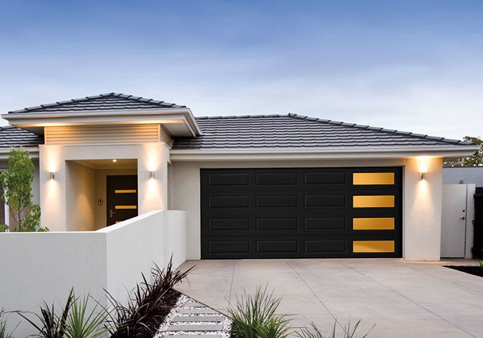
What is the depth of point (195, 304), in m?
5.438
